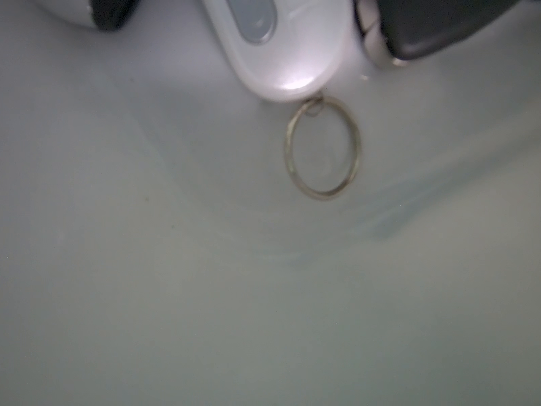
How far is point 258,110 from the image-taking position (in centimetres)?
6.8

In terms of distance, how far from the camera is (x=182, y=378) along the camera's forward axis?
0.233 ft

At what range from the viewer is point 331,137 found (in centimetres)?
7.1

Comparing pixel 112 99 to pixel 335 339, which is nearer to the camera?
pixel 112 99

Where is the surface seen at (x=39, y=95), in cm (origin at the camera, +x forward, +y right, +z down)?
(6.4, -6.7, -2.9)

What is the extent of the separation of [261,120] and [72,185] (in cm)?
6.3

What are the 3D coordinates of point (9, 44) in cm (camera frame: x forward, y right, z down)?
(6.0, -7.0, -4.0)

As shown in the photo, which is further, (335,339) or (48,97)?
(335,339)

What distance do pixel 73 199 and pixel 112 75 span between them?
0.038 metres

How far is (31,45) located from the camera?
2.38 inches

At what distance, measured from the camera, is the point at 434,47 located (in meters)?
0.058

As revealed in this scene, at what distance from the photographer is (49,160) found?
7.0 cm

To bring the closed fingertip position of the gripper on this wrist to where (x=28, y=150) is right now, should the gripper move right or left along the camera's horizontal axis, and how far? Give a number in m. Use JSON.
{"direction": "left", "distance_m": 0.073}

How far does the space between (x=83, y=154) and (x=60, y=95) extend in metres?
0.016

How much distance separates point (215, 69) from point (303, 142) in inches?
1.25

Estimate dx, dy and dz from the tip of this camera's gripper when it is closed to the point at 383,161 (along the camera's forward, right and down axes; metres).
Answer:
(-0.021, 0.038, -0.064)

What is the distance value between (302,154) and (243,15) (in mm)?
37

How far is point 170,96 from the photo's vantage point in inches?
2.58

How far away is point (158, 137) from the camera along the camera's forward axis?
0.069 metres

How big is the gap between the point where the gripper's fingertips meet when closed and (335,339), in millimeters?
28

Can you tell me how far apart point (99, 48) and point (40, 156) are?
0.123 feet

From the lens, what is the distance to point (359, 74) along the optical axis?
66 mm

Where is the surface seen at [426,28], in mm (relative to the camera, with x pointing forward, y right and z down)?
(57, 38, -40)
